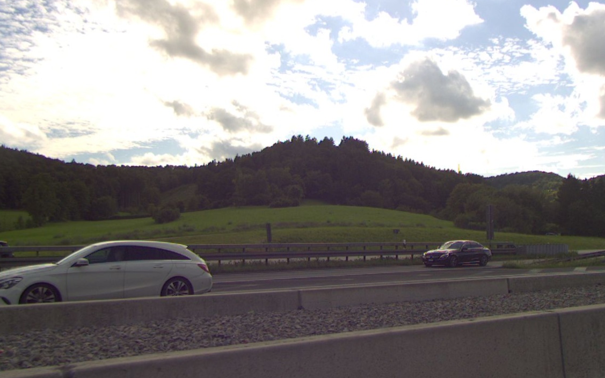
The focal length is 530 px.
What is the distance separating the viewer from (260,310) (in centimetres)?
532

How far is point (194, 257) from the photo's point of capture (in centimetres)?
1168

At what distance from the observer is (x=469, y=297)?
20.8 ft

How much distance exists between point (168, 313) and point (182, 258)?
6713 mm

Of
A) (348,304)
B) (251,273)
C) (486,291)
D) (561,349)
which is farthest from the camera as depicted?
(251,273)

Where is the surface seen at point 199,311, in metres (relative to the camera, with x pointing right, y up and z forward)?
(-1.02, -1.16, 5.16)

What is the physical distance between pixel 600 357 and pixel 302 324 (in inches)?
96.6

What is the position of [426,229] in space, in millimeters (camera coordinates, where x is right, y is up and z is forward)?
(14781, -4702, 63203)

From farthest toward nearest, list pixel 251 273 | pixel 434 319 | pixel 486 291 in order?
1. pixel 251 273
2. pixel 486 291
3. pixel 434 319

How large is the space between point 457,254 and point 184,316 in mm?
26424

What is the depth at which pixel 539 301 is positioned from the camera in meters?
6.08

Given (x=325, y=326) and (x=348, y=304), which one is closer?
(x=325, y=326)

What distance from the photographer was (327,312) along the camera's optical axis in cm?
514

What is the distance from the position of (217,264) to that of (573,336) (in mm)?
8775

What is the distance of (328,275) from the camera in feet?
64.5

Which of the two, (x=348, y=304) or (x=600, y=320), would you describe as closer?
(x=600, y=320)

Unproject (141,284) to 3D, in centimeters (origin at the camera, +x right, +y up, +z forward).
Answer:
(-339, -194, 1097)

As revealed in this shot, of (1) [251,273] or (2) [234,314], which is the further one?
(1) [251,273]

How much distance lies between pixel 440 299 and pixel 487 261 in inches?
957

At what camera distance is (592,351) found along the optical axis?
426 centimetres

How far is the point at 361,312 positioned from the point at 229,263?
289 inches

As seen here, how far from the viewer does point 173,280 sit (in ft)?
37.2

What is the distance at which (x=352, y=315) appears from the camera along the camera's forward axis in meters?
4.86
